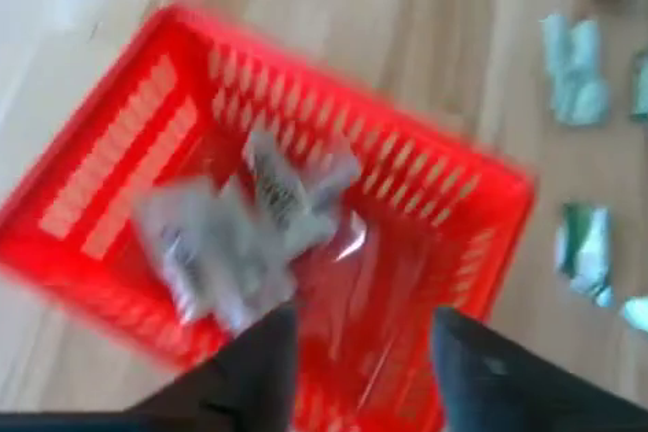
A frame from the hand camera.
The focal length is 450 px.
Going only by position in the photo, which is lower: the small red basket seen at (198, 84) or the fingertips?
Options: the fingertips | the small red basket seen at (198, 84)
the fingertips
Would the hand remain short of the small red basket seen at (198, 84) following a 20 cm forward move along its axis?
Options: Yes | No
No
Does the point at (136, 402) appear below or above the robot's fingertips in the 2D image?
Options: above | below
below
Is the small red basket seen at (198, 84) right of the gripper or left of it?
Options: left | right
left
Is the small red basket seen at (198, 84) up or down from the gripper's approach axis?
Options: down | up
up
